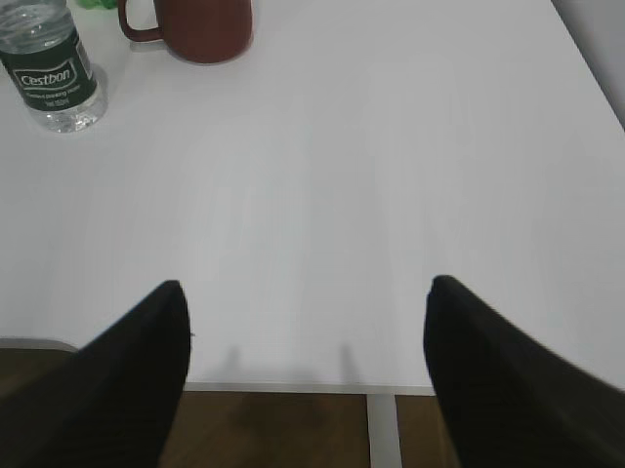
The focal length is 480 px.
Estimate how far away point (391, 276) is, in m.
0.315
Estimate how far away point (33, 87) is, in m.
0.336
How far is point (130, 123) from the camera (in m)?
0.392
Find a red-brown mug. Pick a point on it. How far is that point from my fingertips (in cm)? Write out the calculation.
Where the fingertips would meet: pixel (310, 316), depth ≈ 12.1 cm
Red-brown mug: pixel (196, 26), depth ≈ 40.7 cm
Forward = object depth - fingertip depth = 40.7 - 12.1 = 28.6 cm
Right of the fingertips ≈ -9.8 cm
Down from the fingertips ≈ -18.6 cm
Total distance = √(forward² + right² + down²) = √(28.6² + (-9.8)² + (-18.6)²) = 35.5 cm
